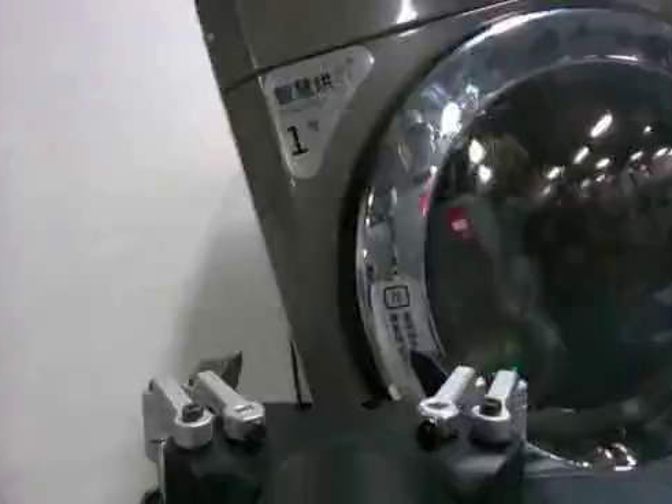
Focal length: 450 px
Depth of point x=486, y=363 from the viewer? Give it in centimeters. Roughly 50.6 cm
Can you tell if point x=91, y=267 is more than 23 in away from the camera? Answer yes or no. Yes
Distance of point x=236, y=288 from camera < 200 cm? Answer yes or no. Yes
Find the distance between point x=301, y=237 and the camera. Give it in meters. Roughly 0.502 m
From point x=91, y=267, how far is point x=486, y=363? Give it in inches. Roughly 39.9 in
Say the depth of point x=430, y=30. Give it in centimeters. Roughly 51.5 cm
